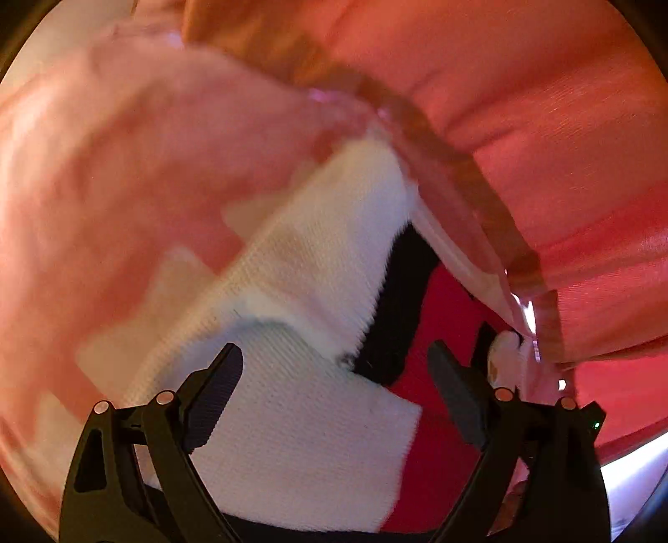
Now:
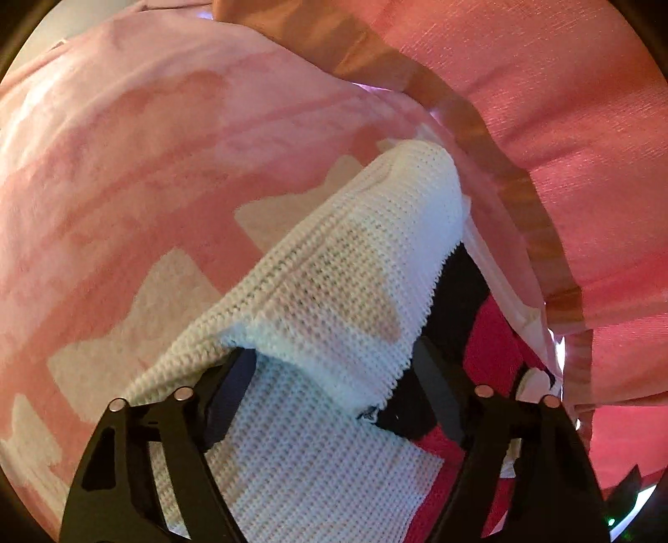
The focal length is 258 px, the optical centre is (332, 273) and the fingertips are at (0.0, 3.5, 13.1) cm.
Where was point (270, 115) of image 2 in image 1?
[242, 130]
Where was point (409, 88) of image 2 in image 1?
[359, 92]
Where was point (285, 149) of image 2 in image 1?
[257, 157]
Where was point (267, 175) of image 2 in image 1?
[245, 181]
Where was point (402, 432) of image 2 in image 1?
[376, 379]
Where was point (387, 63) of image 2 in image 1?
[338, 73]
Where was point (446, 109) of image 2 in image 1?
[392, 107]
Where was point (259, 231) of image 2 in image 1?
[244, 226]
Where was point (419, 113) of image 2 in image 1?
[369, 113]
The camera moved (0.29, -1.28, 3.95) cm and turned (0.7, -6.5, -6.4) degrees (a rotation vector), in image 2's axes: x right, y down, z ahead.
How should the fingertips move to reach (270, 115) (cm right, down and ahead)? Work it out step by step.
In image 1: (242, 130)
Lens distortion: too large to triangulate
Depth by eye ≈ 16.8 cm
Right of the camera ≈ -4.8 cm
Down from the camera ≈ -12.2 cm
Offset = (right, down, depth) − fingertips = (-4.8, -12.2, 16.8) − (0.0, 3.5, 13.1) = (-4.8, -15.7, 3.7) cm
Is that point where the fingertips would close? no
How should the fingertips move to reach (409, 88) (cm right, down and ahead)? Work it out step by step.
In image 1: (359, 92)
Lens distortion: too large to triangulate
Depth by eye ≈ 21.7 cm
Right of the camera ≈ 8.4 cm
Down from the camera ≈ -20.0 cm
Offset = (right, down, depth) − fingertips = (8.4, -20.0, 21.7) − (0.0, 3.5, 13.1) = (8.4, -23.5, 8.6) cm
Is that point where the fingertips would close? no
